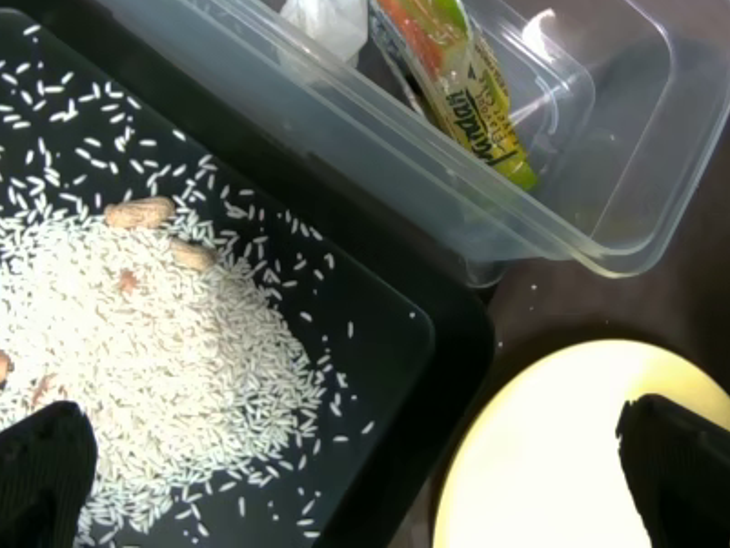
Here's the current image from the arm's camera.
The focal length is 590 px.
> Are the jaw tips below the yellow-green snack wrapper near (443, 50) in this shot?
yes
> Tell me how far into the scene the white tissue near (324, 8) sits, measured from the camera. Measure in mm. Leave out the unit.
251
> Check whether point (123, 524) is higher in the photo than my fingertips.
no
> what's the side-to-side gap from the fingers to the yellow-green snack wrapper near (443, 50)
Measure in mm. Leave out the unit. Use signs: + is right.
44
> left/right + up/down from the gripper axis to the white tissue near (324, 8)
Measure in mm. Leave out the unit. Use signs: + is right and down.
(-11, -43)
